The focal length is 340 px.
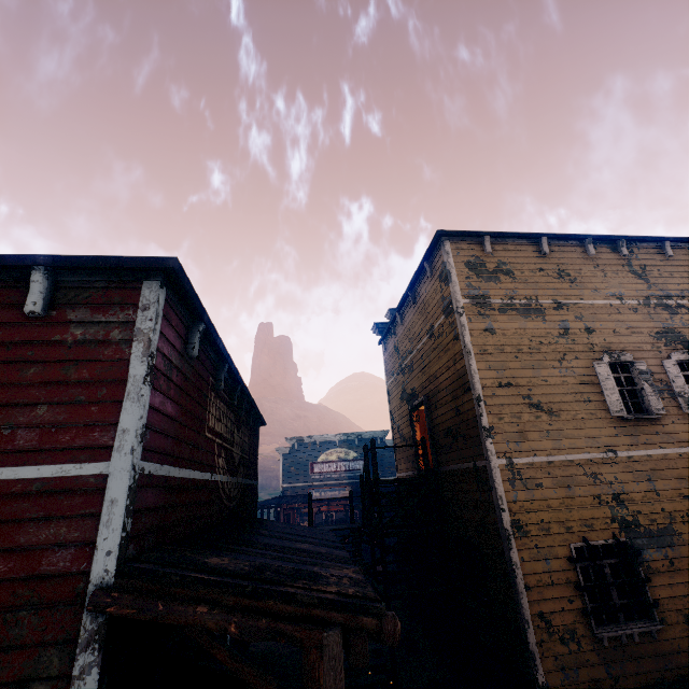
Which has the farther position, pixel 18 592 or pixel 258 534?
pixel 258 534

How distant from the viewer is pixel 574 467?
7703mm

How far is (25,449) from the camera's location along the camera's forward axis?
310 cm

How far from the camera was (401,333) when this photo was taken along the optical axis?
45.9 feet

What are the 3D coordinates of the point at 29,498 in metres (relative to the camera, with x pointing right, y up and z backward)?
(-2.72, -1.33, -2.97)

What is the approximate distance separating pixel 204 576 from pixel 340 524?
11198mm

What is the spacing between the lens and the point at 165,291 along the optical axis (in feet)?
13.1

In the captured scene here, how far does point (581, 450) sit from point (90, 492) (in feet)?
30.0

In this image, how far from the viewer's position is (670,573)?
709 centimetres

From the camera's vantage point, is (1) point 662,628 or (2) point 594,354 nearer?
(1) point 662,628

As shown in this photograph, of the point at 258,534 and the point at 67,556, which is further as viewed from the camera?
the point at 258,534

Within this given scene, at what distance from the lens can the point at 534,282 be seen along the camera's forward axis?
9.58 metres

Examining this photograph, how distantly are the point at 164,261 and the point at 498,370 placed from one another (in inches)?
298

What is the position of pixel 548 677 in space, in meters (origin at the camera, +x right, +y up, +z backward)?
(3.66, -5.97, -6.18)

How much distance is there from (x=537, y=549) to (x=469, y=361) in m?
4.09

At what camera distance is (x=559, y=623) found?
21.3 feet

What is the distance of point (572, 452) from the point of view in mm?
7824

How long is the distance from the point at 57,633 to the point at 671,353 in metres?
12.8

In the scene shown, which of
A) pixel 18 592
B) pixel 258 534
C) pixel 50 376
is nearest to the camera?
pixel 18 592

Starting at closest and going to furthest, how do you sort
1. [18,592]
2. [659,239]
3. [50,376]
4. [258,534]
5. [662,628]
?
[18,592]
[50,376]
[258,534]
[662,628]
[659,239]

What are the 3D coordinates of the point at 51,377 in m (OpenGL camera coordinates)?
(-2.86, -0.32, -3.36)

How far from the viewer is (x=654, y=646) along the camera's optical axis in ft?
21.5

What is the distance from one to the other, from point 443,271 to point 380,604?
332 inches
